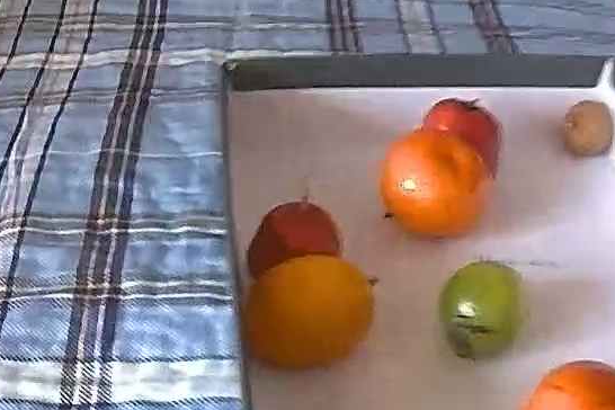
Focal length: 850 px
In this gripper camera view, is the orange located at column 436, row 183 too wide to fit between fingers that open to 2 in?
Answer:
No
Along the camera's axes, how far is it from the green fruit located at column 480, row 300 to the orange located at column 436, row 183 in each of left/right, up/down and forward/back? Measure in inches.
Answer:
Left by 0.5 in, up by 1.5 in, forward by 1.5 in
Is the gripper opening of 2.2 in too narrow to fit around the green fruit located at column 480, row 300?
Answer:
No
